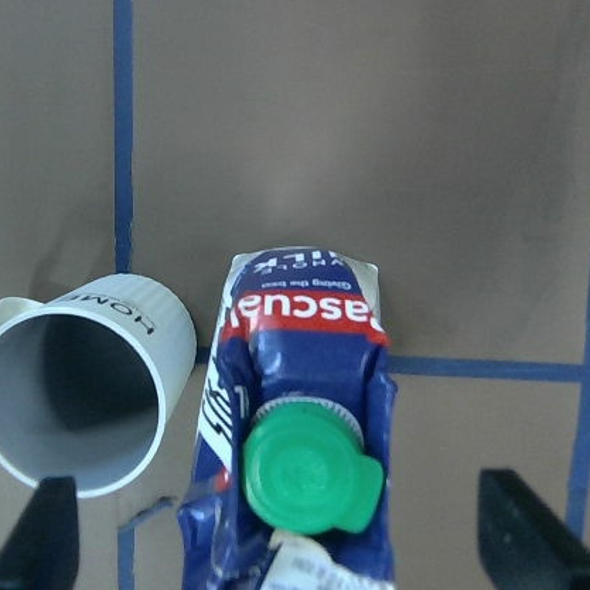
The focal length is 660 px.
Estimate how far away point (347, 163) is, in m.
0.34
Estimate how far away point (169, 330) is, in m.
0.31
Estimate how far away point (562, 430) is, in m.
0.34
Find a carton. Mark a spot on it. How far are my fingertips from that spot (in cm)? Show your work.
Where the fingertips would meet: pixel (273, 487), depth ~ 16.0 cm
Carton: pixel (300, 436), depth ~ 16.5 cm
Forward = object depth - fingertip depth = 16.5 - 16.0 = 0.5 cm
Right of the fingertips ~ 0.7 cm
Down from the fingertips ~ -1.1 cm
Straight-line distance = sqrt(forward**2 + right**2 + down**2) = sqrt(0.5**2 + 0.7**2 + (-1.1)**2) = 1.4 cm
